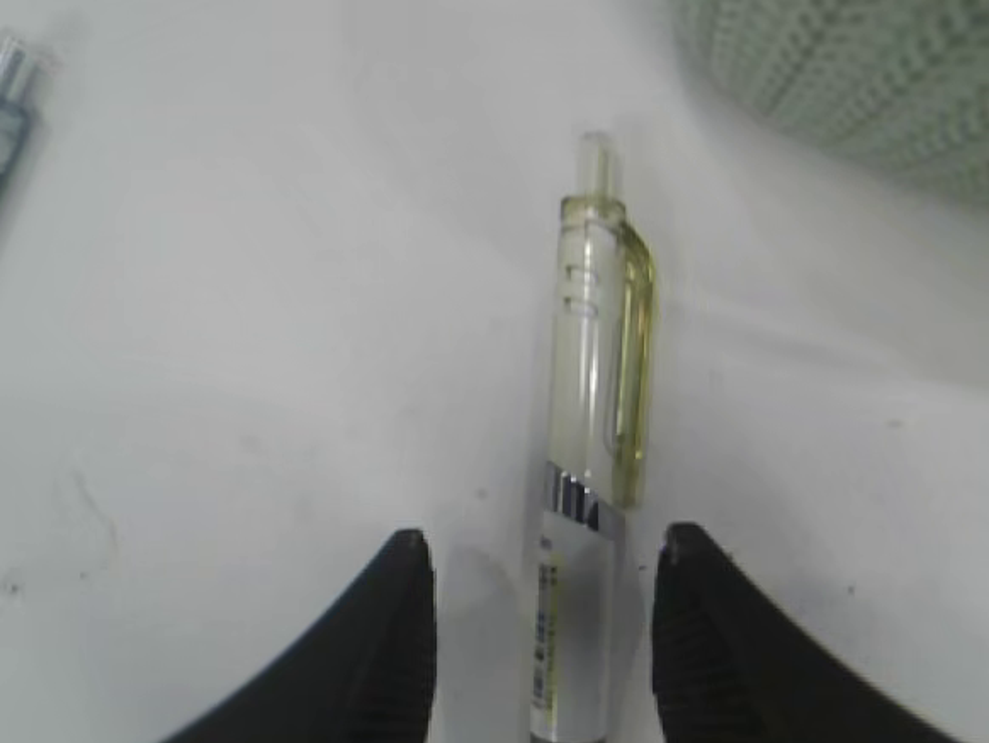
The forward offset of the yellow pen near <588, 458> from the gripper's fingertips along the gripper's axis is 1.1cm.
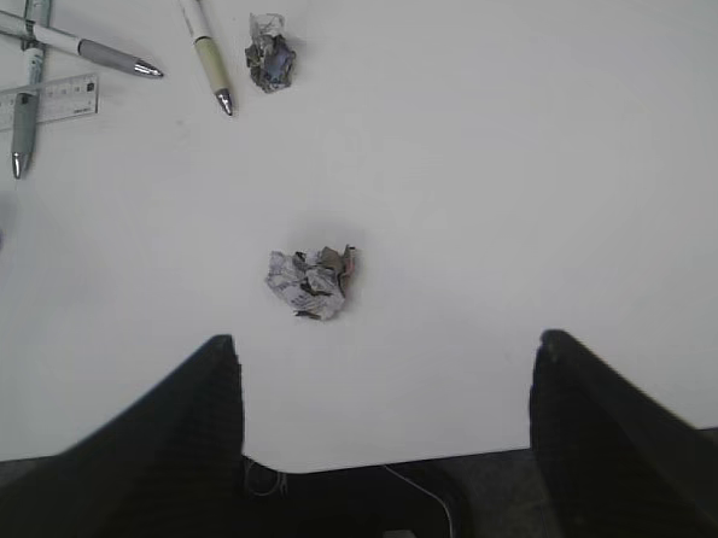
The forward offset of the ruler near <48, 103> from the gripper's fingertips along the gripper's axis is 29.6cm.
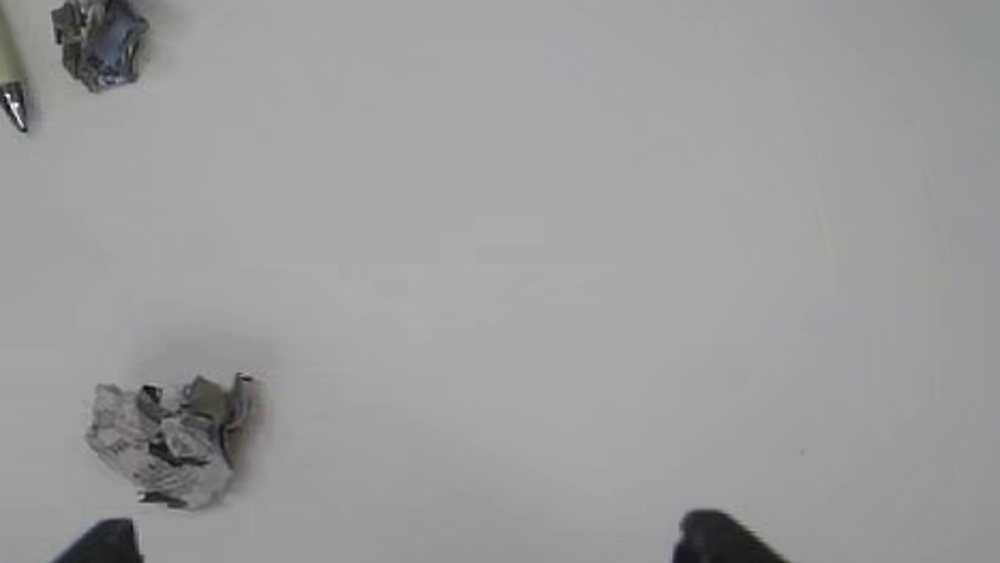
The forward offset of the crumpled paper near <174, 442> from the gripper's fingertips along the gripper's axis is 17.6cm.
